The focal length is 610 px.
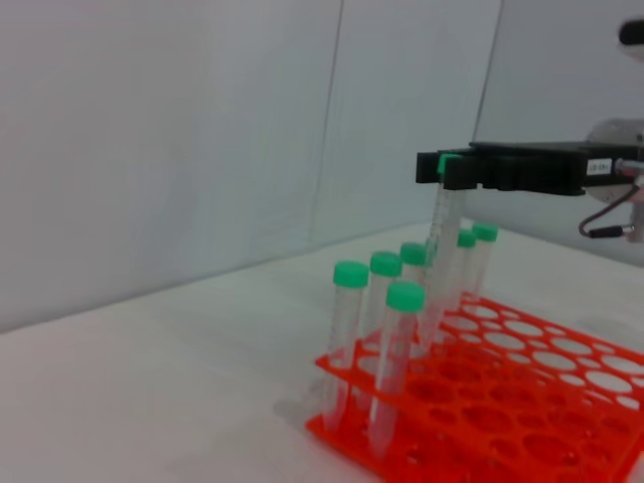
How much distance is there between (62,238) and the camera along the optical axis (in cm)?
49.2

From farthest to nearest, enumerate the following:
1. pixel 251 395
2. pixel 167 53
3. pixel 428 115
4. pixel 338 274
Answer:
pixel 428 115
pixel 167 53
pixel 251 395
pixel 338 274

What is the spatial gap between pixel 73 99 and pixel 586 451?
1.359 feet

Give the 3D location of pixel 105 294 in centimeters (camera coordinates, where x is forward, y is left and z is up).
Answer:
(53.8, 18.3, -4.4)

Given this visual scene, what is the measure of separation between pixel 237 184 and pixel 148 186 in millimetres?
107

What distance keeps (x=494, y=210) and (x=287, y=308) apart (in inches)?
20.67

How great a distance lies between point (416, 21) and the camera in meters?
0.766

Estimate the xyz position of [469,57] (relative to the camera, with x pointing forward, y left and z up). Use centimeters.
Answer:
(89.2, -22.3, 27.0)

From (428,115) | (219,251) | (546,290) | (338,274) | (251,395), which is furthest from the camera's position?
(428,115)

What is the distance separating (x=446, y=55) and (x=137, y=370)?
0.615m

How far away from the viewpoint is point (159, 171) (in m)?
0.541

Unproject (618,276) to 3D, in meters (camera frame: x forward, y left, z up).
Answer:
(0.814, -0.399, -0.042)

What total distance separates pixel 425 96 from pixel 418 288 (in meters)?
0.547

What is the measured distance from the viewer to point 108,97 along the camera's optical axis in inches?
19.00

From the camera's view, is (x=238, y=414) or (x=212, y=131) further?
(x=212, y=131)

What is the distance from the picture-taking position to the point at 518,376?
39.7 centimetres

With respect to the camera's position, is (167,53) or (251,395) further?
(167,53)

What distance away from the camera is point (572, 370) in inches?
16.27

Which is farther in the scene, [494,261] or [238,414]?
[494,261]

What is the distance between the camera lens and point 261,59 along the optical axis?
590 millimetres

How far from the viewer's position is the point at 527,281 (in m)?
0.747

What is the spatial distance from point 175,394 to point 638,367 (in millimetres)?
393

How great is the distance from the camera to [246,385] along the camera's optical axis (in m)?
0.440
